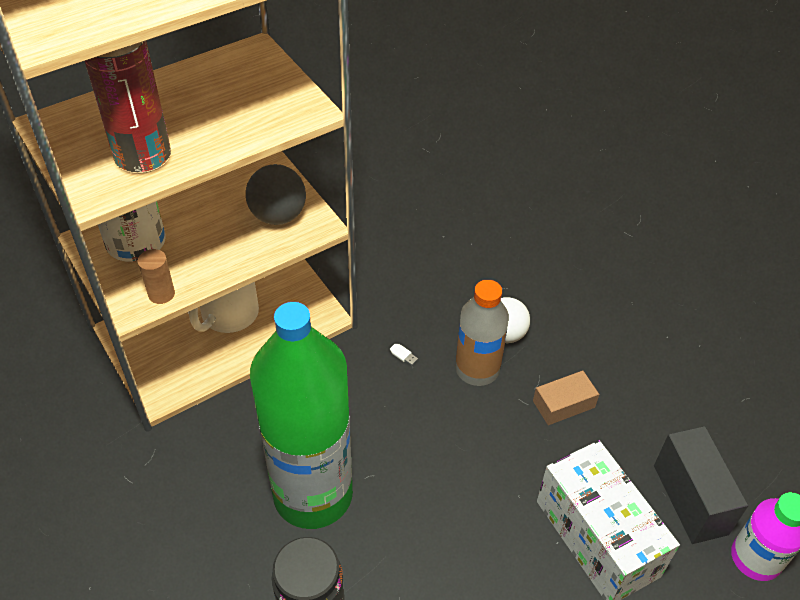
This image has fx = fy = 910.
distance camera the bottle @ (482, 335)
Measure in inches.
40.4 inches
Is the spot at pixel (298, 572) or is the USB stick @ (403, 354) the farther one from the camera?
The USB stick @ (403, 354)
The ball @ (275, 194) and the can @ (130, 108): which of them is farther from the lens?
The ball
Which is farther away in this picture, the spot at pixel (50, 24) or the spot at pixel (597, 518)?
The spot at pixel (597, 518)
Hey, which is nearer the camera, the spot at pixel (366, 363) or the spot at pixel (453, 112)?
The spot at pixel (366, 363)
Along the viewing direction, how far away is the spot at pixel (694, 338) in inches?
45.4 inches
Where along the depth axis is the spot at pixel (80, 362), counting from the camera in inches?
43.9 inches
